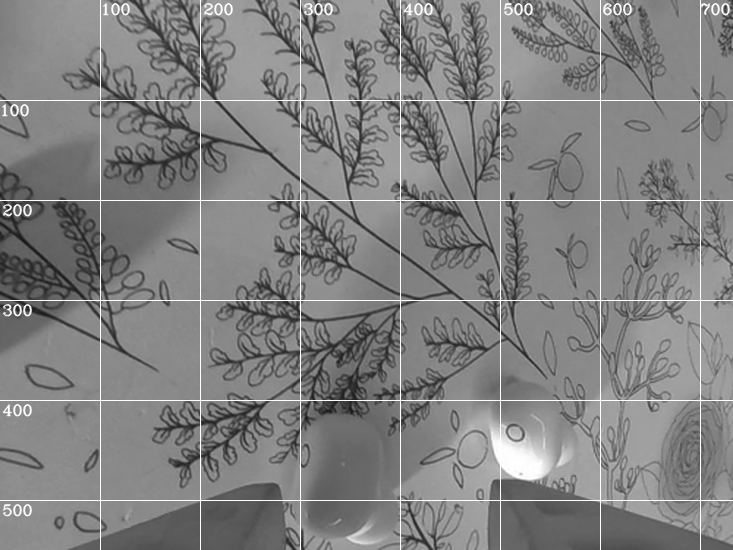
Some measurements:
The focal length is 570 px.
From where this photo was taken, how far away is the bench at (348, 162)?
10.6 cm
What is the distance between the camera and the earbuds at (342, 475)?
9.8 cm
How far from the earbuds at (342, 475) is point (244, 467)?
1.7 cm
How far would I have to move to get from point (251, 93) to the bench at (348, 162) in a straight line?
2.1 cm
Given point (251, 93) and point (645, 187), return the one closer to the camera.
point (251, 93)
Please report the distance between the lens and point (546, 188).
13.4 cm
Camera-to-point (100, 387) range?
8.7 cm
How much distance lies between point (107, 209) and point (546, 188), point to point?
9.4 cm
